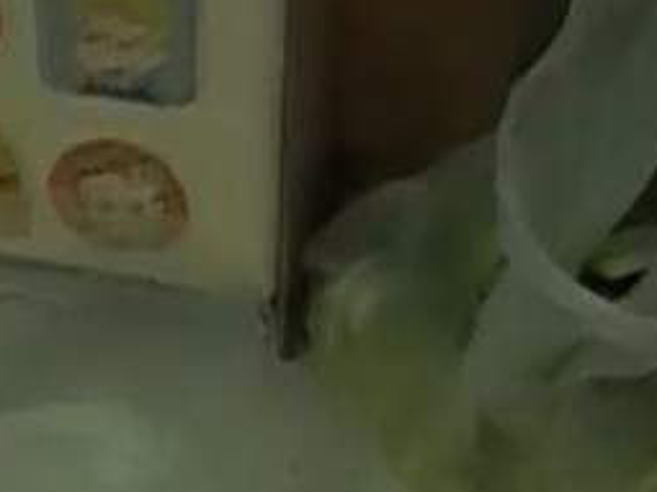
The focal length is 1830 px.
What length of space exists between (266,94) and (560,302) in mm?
161

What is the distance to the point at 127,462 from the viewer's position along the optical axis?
0.752m

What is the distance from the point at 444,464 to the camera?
0.713 m

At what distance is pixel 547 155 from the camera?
2.151 ft

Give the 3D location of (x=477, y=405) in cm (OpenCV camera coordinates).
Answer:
(5.7, 6.1, 69.6)

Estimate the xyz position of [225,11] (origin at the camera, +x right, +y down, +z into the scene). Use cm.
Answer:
(-3.7, -8.5, 66.2)

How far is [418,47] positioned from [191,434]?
7.43 inches

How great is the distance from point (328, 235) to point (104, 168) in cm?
10.4

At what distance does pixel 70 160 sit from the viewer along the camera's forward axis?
2.420 ft

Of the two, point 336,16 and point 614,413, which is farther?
point 336,16

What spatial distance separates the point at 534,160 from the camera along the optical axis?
25.61 inches

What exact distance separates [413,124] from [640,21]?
172 mm

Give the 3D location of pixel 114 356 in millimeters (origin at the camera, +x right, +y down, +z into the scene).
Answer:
(-90, 46, 782)

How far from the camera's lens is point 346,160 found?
2.662ft

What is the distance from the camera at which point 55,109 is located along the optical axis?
0.721 m

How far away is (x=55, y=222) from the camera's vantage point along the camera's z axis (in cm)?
76.1

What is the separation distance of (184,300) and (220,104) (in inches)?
4.58

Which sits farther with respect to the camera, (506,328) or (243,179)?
(243,179)

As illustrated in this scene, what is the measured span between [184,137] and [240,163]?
2.6 cm

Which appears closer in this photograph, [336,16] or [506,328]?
[506,328]

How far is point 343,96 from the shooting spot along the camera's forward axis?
0.784m
